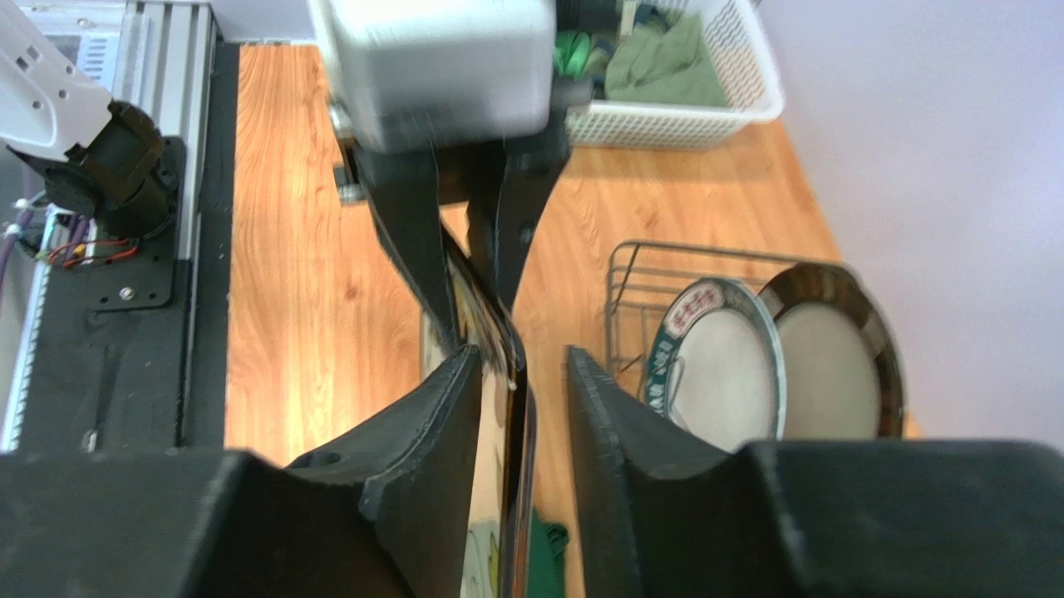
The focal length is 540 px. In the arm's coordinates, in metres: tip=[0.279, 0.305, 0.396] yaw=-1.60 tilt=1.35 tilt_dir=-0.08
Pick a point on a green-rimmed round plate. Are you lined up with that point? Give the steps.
Green-rimmed round plate: at (715, 387)
Spot straight below the gripper: (439, 499)
Offset right in the picture ≈ 0.216 m
Offset up in the picture ≈ 0.081 m
Picture right, in the arm's axes = (cos(yaw), sin(yaw)) = (cos(-1.60), sin(-1.60)) = (-0.029, -1.000)
Picture up, in the arm's axes = (-sin(yaw), cos(yaw)) = (1.000, -0.029)
Move = offset right × picture right + offset up × picture up = 0.216 × (-0.029, -1.000) + 0.081 × (1.000, -0.029) = (0.075, -0.218) m
New position = tip + move = (0.279, 0.305) + (0.075, -0.218) = (0.354, 0.087) m
Distance to move = √(0.075² + (-0.218)²) = 0.231 m
Lined up (within 0.02 m)? 0.231 ≥ 0.02, so no
